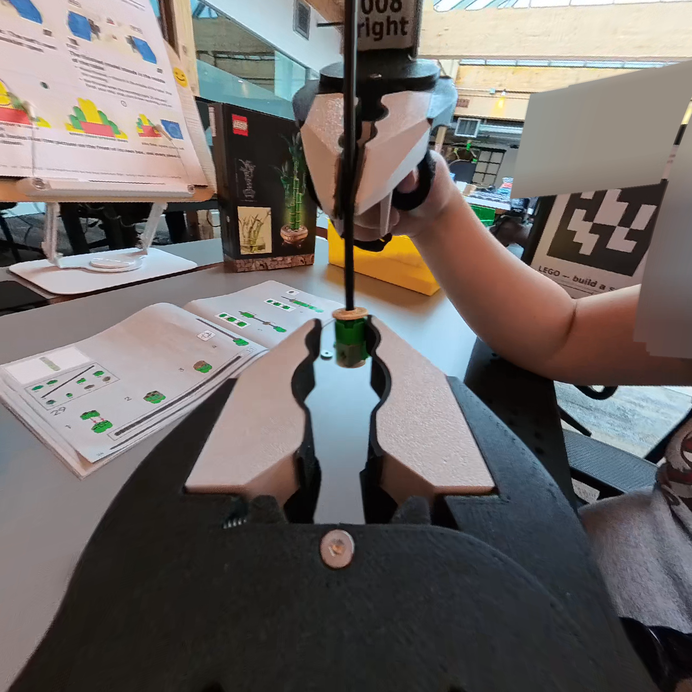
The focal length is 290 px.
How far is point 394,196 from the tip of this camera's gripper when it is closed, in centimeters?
8.8

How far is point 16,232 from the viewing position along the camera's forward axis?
248.9 centimetres

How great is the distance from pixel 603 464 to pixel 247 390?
0.512m

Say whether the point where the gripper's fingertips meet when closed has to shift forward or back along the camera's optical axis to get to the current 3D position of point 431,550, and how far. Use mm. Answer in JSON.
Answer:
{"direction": "back", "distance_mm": 103}

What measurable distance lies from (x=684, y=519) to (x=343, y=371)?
0.296 m

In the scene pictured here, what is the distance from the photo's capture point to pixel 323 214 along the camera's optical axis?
3.607ft

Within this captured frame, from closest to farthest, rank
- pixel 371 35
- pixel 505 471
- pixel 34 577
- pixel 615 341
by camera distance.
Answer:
pixel 505 471, pixel 34 577, pixel 371 35, pixel 615 341

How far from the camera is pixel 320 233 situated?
1005 mm

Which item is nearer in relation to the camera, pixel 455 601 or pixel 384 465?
pixel 455 601

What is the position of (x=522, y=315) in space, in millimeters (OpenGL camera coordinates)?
(189, 32, -310)

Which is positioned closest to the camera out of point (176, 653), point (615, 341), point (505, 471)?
point (176, 653)

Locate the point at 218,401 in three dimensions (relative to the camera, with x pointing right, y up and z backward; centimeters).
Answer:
(-3.8, -1.6, -8.6)

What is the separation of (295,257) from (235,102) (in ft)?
17.491

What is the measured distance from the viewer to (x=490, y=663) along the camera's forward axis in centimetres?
3.9

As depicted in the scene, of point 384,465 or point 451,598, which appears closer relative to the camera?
point 451,598

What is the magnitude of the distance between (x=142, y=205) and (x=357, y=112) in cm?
210.7

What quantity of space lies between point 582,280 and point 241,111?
2.276 ft

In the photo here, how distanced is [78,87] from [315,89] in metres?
0.413

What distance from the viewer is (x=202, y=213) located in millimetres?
2966

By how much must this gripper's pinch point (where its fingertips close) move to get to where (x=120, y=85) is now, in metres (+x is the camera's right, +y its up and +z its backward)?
(-0.311, 0.346, -0.250)

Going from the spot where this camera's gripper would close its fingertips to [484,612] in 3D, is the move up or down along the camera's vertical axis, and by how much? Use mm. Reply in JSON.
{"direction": "down", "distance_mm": 54}

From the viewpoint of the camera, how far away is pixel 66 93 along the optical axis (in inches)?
14.04

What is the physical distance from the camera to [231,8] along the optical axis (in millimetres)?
3837

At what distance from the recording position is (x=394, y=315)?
0.501 metres

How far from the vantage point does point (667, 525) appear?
0.214 m

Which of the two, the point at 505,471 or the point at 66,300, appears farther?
the point at 66,300

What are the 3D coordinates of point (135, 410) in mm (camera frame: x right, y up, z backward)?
(-181, -55, -250)
